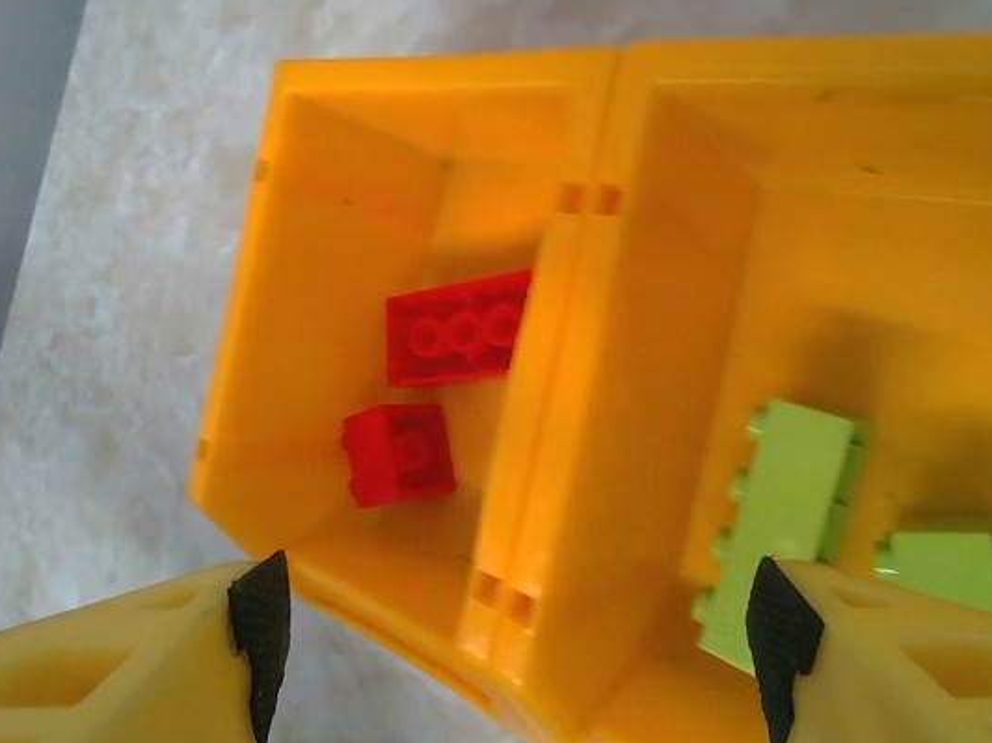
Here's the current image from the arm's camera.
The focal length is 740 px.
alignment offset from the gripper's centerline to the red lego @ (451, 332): 2 centimetres to the left, then 4 centimetres down
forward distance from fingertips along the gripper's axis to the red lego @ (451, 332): 15 centimetres
